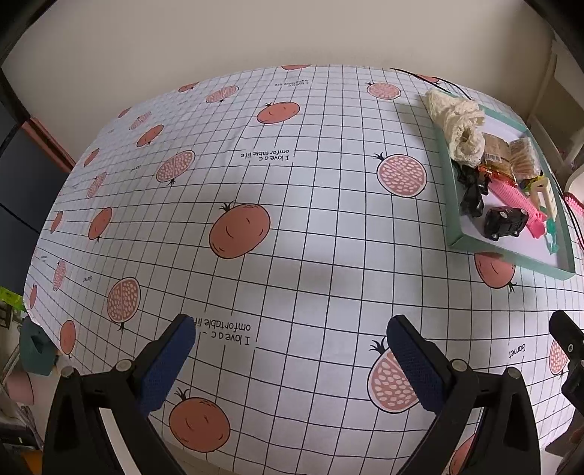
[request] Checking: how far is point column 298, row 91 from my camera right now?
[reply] 36.0 centimeters
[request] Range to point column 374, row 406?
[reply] 14.5 centimeters
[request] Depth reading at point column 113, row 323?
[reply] 21.6 centimeters
